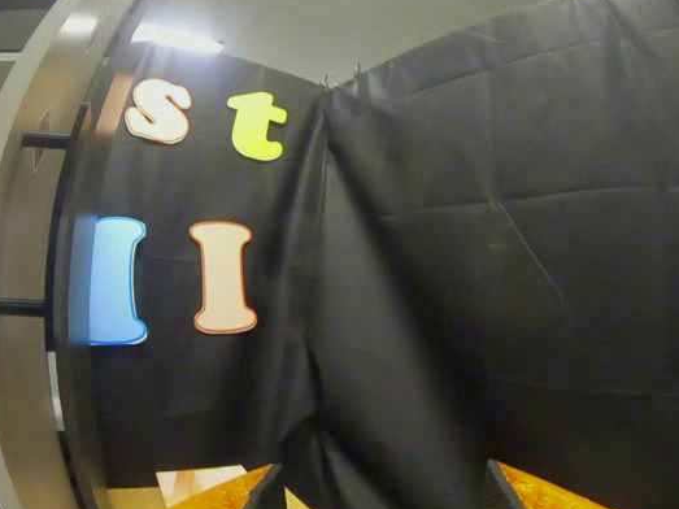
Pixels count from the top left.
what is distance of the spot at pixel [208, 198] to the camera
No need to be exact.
1063 millimetres
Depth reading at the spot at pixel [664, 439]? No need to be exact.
475 millimetres
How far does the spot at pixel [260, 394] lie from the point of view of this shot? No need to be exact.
1027 millimetres
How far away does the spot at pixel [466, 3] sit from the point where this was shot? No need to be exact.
1667 millimetres
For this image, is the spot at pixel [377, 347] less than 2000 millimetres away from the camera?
yes
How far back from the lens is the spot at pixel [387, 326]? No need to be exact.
957 millimetres
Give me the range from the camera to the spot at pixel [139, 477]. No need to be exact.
761 millimetres
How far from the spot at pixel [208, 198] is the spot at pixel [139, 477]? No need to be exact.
813 millimetres
